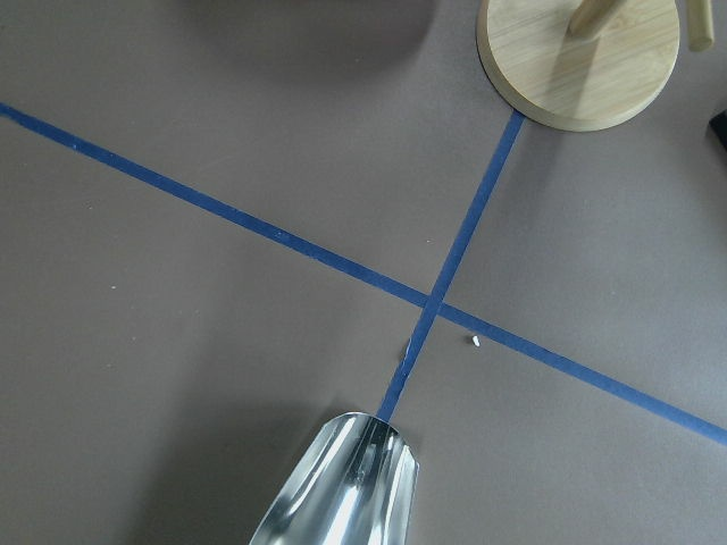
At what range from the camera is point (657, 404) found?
37.4 cm

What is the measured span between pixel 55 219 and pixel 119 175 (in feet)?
0.183

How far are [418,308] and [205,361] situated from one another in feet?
0.512

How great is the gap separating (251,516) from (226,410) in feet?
0.243

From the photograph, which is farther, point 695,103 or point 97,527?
point 695,103

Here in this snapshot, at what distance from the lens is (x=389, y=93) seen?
0.391m

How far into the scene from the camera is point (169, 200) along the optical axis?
1.248 ft

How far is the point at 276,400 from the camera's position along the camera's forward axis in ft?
1.212

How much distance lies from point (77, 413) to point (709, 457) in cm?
44.6

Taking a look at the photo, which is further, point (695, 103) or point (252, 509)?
point (695, 103)

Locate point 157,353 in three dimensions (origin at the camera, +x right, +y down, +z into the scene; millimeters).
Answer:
(-146, 59, 371)

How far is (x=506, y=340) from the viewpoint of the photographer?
376 millimetres

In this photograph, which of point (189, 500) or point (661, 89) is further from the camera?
point (661, 89)

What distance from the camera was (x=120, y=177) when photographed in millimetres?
381

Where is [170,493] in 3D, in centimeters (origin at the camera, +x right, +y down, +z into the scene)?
(-13.4, 15.4, 36.2)

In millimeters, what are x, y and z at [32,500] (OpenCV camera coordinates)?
(-229, 158, 360)

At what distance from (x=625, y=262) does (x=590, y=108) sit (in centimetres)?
11.5

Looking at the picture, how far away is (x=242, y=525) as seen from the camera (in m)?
0.361

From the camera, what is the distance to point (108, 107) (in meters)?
0.386

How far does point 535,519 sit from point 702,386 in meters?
0.153

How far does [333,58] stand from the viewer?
0.392 metres
